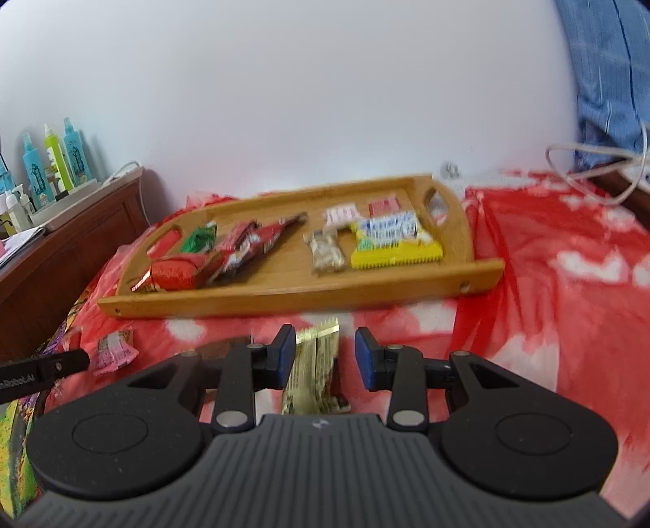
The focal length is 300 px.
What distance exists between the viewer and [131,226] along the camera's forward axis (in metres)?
0.560

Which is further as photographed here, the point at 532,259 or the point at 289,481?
the point at 532,259

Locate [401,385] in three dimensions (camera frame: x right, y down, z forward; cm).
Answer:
(2.0, 3.1, 7.3)

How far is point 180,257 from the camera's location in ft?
0.873

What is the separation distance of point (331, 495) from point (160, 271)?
27.1 centimetres

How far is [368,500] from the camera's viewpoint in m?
0.037

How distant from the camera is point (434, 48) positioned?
1.417 feet

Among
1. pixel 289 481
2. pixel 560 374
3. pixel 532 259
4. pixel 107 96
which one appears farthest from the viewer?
pixel 107 96

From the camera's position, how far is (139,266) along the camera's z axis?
1.036ft

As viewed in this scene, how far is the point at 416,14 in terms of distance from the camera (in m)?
0.397

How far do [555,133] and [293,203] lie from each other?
58.5cm

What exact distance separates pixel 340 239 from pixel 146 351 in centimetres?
22.4

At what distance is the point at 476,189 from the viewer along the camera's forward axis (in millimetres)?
407

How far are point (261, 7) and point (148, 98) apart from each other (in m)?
0.317

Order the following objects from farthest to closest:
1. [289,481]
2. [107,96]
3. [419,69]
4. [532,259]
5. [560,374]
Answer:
[107,96] > [419,69] > [532,259] > [560,374] > [289,481]

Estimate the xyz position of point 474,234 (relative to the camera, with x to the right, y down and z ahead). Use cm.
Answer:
(15.2, -3.1, 28.1)

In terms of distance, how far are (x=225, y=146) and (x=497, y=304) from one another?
58.1 centimetres

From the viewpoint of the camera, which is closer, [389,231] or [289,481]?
[289,481]

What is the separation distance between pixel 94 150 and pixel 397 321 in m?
0.834

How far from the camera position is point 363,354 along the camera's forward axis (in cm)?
10.9

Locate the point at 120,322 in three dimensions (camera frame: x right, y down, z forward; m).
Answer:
(-0.222, 0.062, 0.269)

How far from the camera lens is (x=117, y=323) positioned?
26.8 cm

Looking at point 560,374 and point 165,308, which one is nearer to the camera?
point 560,374
